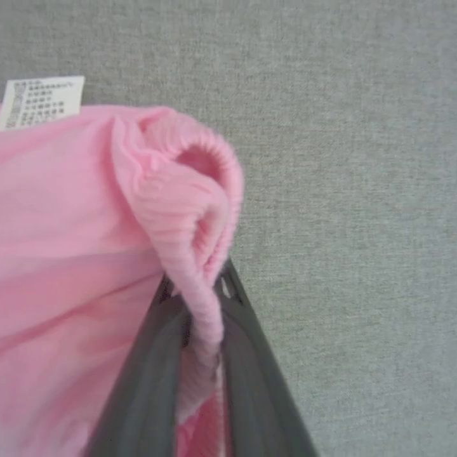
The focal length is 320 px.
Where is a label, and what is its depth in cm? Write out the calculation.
Location: (39, 101)
Edge pixels: (1, 105), (81, 100)
Span in pixels = √((81 − 1)² + (105 − 100)²) = 80 px
Physical span ≈ 2.8 cm
Distance = focal length × physical span ÷ span in pixels = 320 × 2.8 ÷ 80 = 11.2 cm
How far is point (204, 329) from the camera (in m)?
0.075
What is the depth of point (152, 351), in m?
0.066
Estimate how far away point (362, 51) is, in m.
0.133
